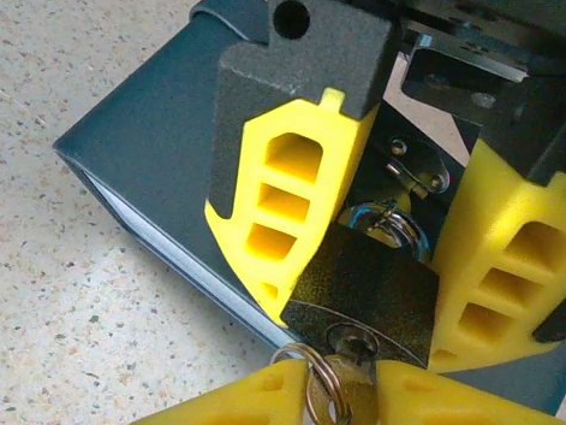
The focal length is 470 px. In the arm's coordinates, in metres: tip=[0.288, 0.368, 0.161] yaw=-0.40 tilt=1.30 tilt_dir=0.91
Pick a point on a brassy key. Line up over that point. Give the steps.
Brassy key: pixel (344, 403)
Where the gripper would land: (342, 384)
Gap right in the image ~ -0.003 m
Gap up in the image ~ -0.006 m
Image right, in the arm's axes = (cos(yaw), sin(yaw)) = (cos(-0.40), sin(-0.40)) = (0.921, -0.389)
Image up, in the arm's axes = (-sin(yaw), cos(yaw)) = (0.389, 0.921)
Move = gap right * image right + gap up * image up = -0.003 * (0.921, -0.389) + (-0.006) * (0.389, 0.921) = (-0.005, -0.004) m
New position = tip + move = (0.288, 0.368) + (-0.005, -0.004) = (0.283, 0.364) m
Distance to move = sqrt((-0.005)**2 + (-0.004)**2) = 0.006 m
Lined up to begin with (within 0.02 m)? 0.006 < 0.02, so yes
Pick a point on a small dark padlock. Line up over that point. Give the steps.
Small dark padlock: pixel (365, 283)
Where the gripper would land: (342, 384)
Gap right in the image ~ -0.004 m
Gap up in the image ~ 0.017 m
Image right, in the arm's axes = (cos(yaw), sin(yaw)) = (cos(-0.40), sin(-0.40)) = (0.921, -0.389)
Image up, in the arm's axes = (-sin(yaw), cos(yaw)) = (0.389, 0.921)
Move = gap right * image right + gap up * image up = -0.004 * (0.921, -0.389) + 0.017 * (0.389, 0.921) = (0.003, 0.017) m
New position = tip + move = (0.288, 0.368) + (0.003, 0.017) = (0.291, 0.385) m
Distance to move = sqrt(0.003**2 + 0.017**2) = 0.017 m
Lined up to begin with (within 0.02 m)? 0.017 < 0.02, so yes
